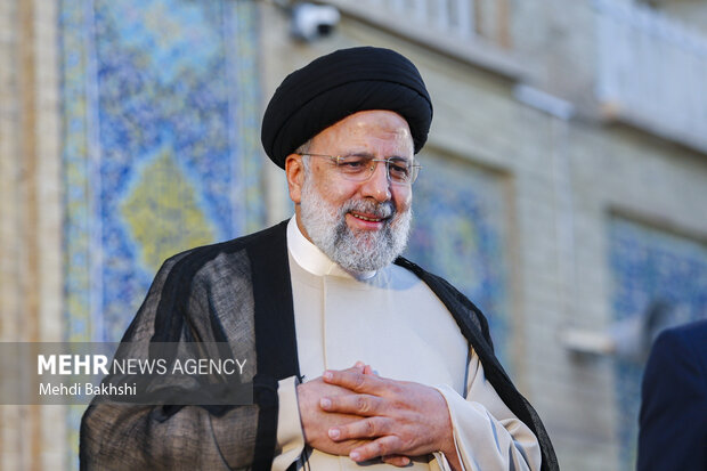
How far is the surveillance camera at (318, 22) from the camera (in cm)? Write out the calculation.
Endpoints: (290, 19), (340, 19)
True span: about 28.1 cm
Span in the image = 340 - 290 = 50 px
Focal length: about 2820 px
Depth = focal length * true span / span in the image = 2820 * 28.1 / 50 = 1584.8 cm
